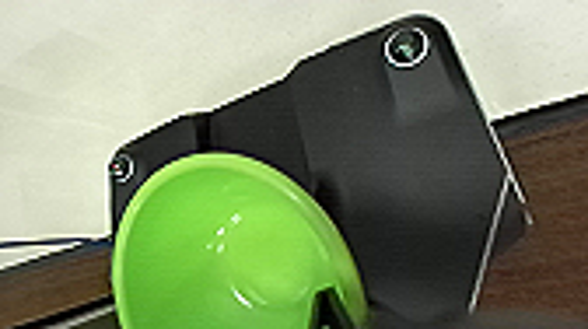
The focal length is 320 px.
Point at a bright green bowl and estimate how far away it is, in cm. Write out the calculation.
Pixel: (232, 250)
Edges: (117, 241), (341, 241)
Span in the image = 341 - 117 = 224 px
Real span: about 11.2 cm
Depth = focal length * real span / span in the image = 320 * 11.2 / 224 = 16.0 cm
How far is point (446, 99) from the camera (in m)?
0.40
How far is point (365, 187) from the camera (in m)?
0.41
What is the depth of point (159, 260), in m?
0.17
